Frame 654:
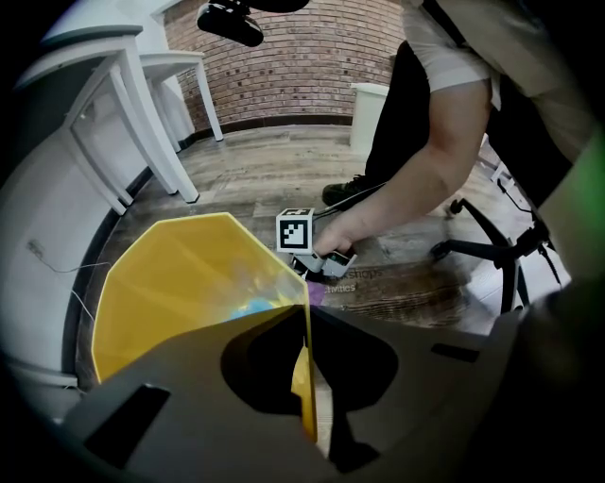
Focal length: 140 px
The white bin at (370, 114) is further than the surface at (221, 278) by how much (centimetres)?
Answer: Around 42.4 cm deeper.
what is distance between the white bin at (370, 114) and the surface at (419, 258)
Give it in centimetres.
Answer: roughly 80.3 cm
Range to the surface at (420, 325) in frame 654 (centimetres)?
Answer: The surface at (420, 325) in frame 654 sits about 28.1 cm away.
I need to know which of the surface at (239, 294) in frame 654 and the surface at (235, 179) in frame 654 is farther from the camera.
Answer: The surface at (235, 179) in frame 654 is farther.
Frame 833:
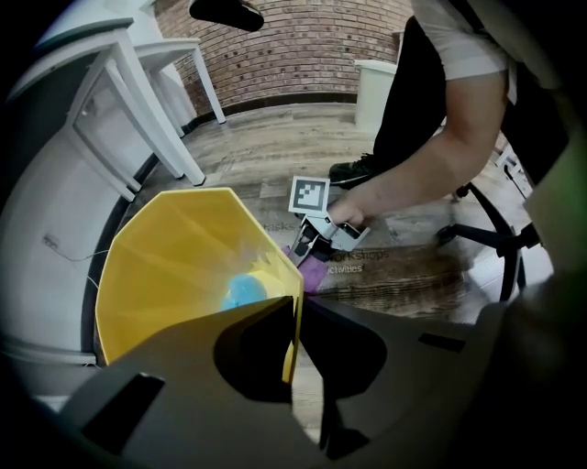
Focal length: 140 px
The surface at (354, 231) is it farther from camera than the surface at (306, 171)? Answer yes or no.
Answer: no
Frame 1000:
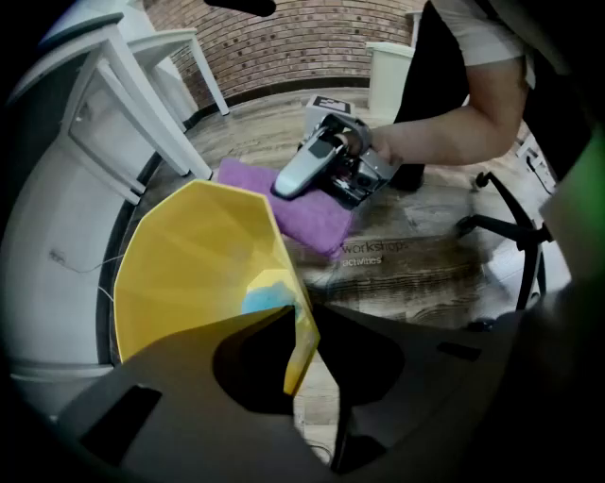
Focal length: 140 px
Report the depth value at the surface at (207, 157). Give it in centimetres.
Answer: That's 63.9 cm.
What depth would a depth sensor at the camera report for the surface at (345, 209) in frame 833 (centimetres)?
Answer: It's roughly 23.9 cm from the lens.
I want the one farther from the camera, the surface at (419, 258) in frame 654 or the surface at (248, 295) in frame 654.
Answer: I'd go with the surface at (419, 258) in frame 654.
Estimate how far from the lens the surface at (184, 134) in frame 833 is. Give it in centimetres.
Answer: Estimated at 98.3 cm.
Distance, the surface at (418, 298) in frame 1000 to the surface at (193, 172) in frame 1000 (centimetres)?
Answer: 90.2 cm
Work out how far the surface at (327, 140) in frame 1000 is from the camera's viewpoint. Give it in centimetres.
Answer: Close to 14.6 cm.
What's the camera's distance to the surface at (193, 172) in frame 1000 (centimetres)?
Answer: Approximately 49.4 cm.
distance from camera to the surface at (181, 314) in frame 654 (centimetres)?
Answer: About 14.7 cm.
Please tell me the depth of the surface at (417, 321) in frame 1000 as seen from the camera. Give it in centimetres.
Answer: Roughly 26.9 cm.
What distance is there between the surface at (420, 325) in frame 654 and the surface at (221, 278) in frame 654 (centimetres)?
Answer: approx 47.8 cm
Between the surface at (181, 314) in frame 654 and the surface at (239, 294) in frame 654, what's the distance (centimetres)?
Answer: 9.2 cm or so.
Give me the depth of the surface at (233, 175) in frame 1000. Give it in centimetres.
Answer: It's roughly 12.5 cm from the lens.
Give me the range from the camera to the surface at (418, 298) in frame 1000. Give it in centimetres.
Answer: About 28.8 cm.
